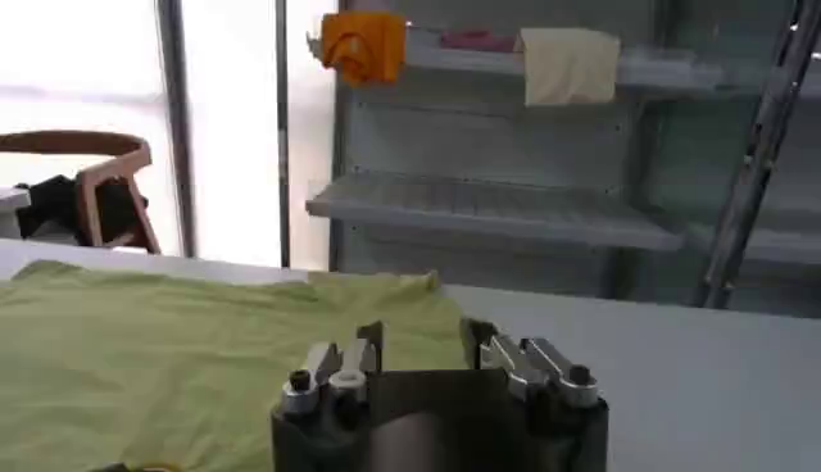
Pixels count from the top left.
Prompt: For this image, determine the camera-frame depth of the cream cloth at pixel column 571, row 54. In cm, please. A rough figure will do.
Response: 90 cm

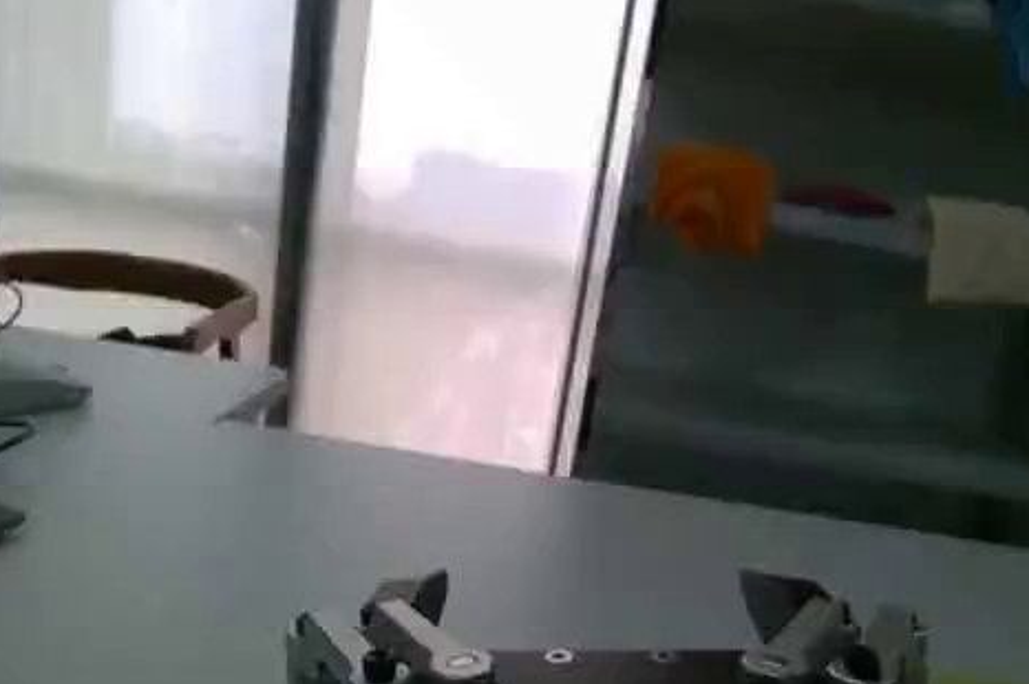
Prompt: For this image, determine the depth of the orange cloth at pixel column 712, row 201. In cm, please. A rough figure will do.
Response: 110 cm

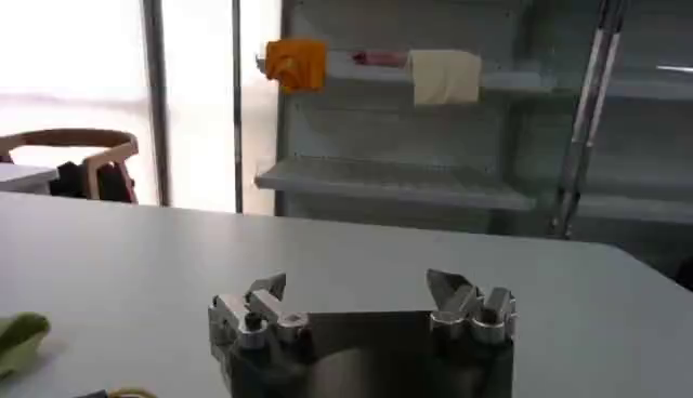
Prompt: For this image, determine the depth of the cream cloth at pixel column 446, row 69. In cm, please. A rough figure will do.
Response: 105 cm

